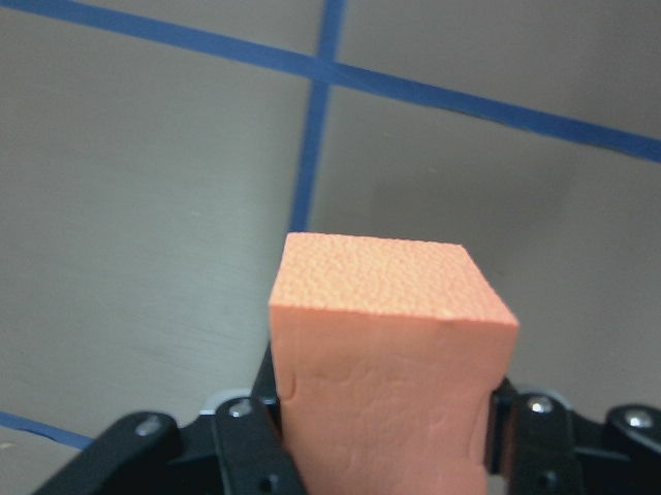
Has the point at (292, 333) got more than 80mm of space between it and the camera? yes
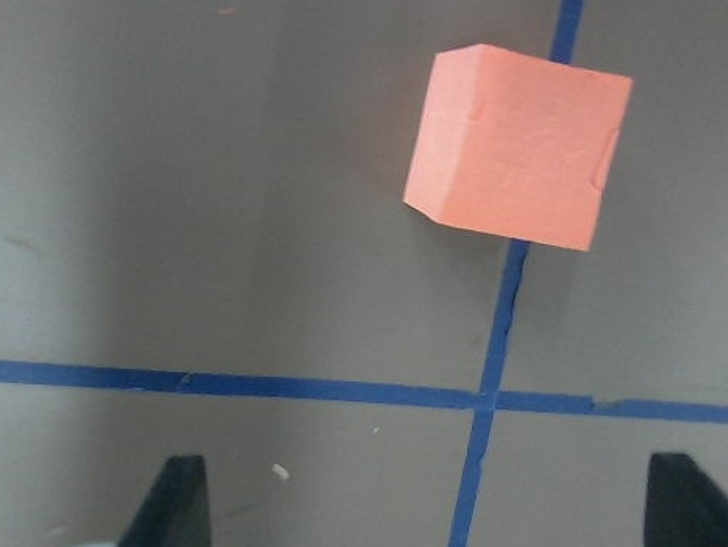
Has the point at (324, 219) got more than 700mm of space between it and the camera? no
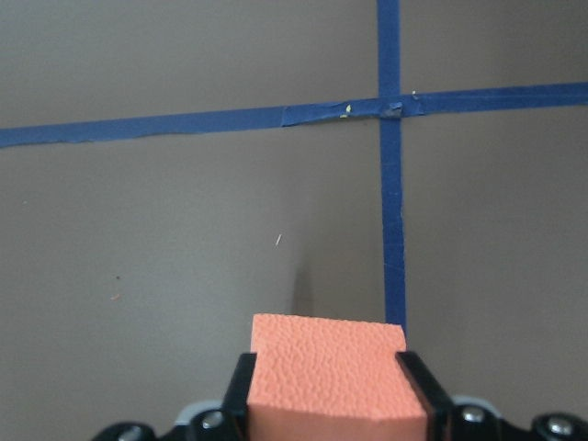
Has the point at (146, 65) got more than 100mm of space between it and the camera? yes
